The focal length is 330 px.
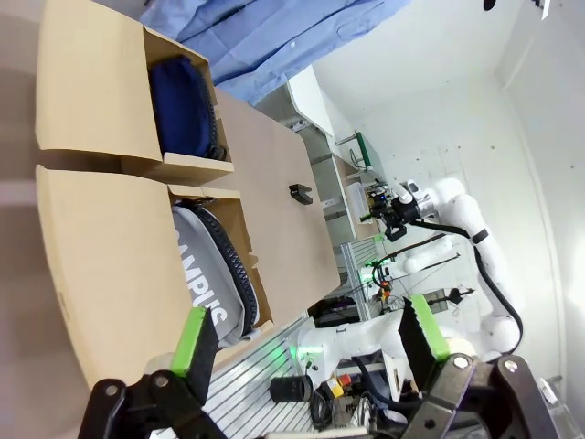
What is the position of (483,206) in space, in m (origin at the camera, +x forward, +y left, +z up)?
(3.030, -1.962, 0.187)

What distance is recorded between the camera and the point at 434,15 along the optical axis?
2.104 meters

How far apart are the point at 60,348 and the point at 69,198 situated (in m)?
0.179

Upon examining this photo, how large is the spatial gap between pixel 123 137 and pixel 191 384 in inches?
13.41

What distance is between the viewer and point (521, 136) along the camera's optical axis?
2865 millimetres

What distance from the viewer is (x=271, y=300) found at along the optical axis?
0.738m

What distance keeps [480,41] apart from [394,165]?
1633 mm

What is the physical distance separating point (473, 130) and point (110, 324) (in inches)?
146.09

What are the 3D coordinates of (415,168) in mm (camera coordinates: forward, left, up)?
(3365, -1319, 597)

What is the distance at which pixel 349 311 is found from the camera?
2.403 metres

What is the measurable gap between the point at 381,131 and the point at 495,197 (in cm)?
144.5

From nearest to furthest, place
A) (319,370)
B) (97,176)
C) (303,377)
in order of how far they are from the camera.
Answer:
1. (97,176)
2. (303,377)
3. (319,370)

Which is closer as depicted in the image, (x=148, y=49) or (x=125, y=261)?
(x=125, y=261)

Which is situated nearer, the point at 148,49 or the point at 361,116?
the point at 148,49

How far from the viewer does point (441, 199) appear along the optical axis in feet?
3.127

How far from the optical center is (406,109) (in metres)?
3.409

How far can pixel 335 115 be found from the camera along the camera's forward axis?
2.199 metres

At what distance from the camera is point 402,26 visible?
7.358 feet

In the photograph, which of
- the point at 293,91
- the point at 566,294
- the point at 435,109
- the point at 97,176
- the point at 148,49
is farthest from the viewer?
the point at 435,109

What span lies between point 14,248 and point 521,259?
11.994ft

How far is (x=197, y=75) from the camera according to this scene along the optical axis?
1.721 feet

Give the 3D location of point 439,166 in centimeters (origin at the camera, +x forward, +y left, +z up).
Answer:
(325.9, -155.8, 61.0)

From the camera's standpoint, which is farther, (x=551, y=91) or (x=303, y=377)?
(x=551, y=91)
